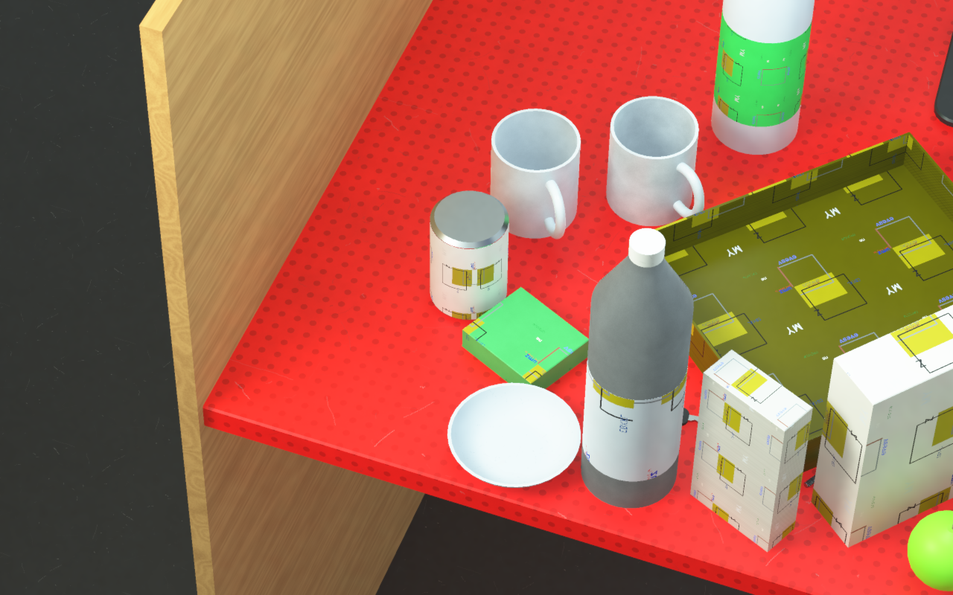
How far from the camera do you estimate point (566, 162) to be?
2833 millimetres

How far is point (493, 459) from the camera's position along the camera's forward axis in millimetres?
2708

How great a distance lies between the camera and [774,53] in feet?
9.406

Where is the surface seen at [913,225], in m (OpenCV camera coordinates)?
(0.430, -0.071, 2.907)

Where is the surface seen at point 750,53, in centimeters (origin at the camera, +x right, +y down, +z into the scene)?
(26.6, -23.7, 287.2)

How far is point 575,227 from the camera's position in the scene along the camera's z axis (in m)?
2.905

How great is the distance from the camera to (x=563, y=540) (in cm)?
367.3

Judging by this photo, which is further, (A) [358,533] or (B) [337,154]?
(A) [358,533]

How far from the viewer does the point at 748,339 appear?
2808mm

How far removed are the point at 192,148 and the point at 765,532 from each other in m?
0.611

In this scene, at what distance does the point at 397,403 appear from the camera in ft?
9.040

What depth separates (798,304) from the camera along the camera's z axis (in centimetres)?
283.8

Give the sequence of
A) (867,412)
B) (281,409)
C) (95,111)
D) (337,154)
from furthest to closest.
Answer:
(95,111) → (337,154) → (281,409) → (867,412)

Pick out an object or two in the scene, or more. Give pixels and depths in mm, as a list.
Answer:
- mug (653, 162): 2839 mm
- tray (818, 266): 2870 mm

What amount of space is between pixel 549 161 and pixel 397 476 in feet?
1.290

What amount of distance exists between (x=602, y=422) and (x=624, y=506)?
0.109m

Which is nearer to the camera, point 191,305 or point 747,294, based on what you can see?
point 191,305

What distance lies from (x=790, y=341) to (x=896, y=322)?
106 millimetres
